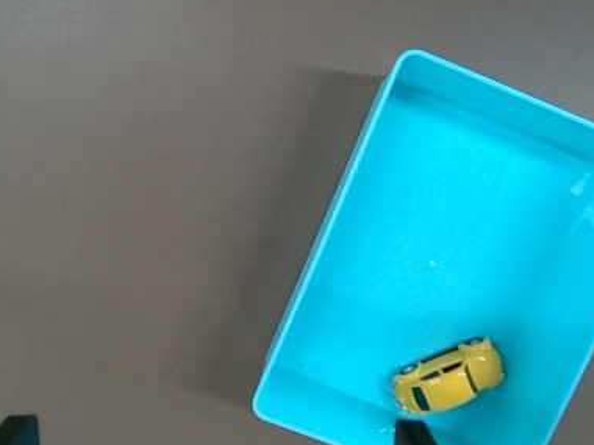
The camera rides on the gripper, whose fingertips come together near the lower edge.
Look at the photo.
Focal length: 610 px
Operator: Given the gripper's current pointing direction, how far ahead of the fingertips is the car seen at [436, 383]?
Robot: approximately 37.4 cm
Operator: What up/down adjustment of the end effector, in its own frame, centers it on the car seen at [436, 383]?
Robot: down by 14.1 cm
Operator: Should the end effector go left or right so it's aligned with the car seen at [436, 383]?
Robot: right
